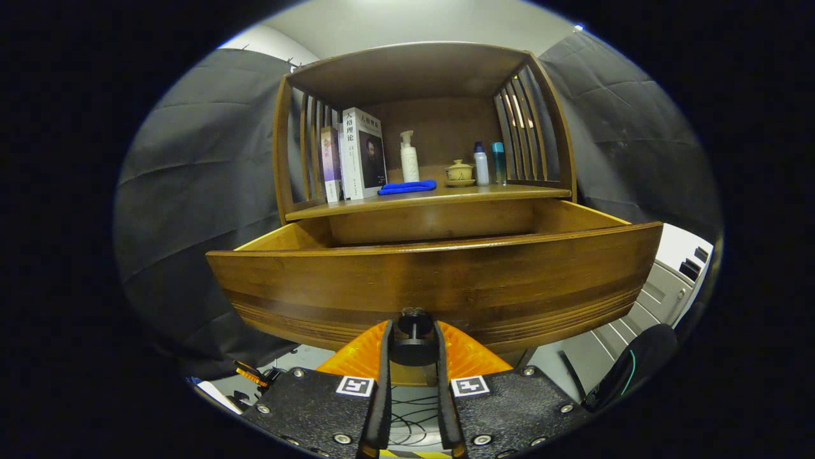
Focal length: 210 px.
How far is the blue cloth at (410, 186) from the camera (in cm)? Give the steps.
Actual span ≈ 13.9 cm
Endpoints: (380, 190), (436, 184)
Apparent span = √((436 − 380)² + (190 − 184)²) = 56 px
Depth = focal length × actual span ÷ apparent span = 210 × 13.9 ÷ 56 = 52.1 cm
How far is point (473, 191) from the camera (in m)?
0.348
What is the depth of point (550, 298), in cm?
13.5
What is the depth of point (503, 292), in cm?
13.6
